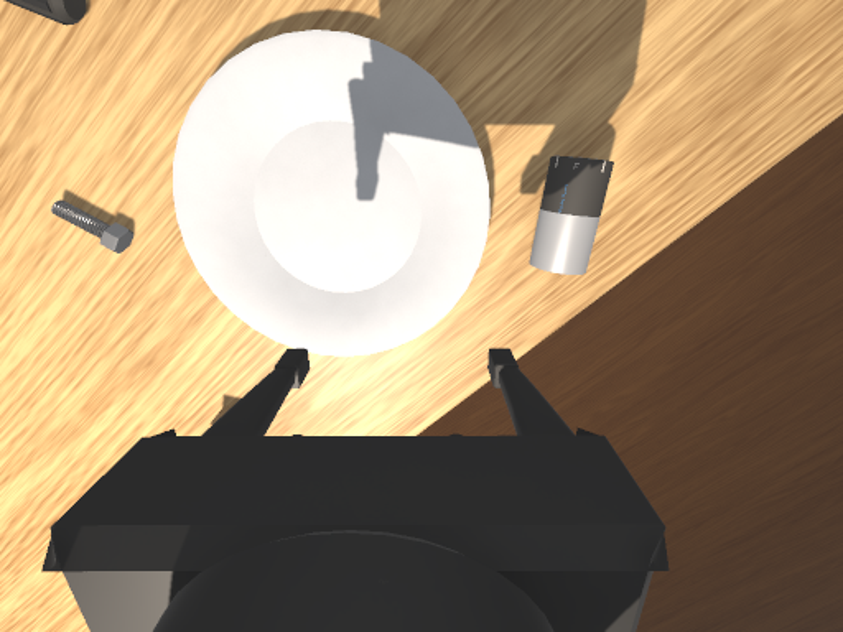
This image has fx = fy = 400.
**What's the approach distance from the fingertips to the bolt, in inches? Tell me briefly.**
Something like 3.5 inches.

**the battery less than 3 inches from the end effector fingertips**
No.

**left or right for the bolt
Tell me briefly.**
Going by the photo, left.

